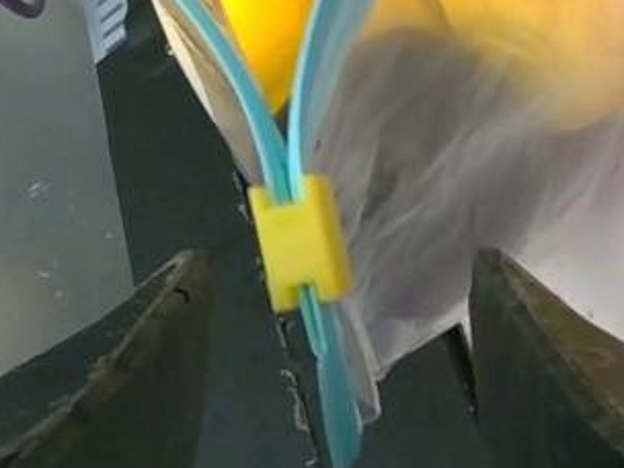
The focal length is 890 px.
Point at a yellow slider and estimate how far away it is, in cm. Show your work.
Location: (302, 241)
Edges: (261, 251), (339, 233)
Size in the image = √((339 − 261)² + (251 − 233)²) = 80 px
Physical size ≈ 1.1 cm
Distance = focal length × physical size / size in the image = 890 × 1.1 / 80 = 12.2 cm
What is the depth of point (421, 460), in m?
0.29
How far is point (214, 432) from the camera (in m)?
0.34
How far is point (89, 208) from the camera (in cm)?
42.2
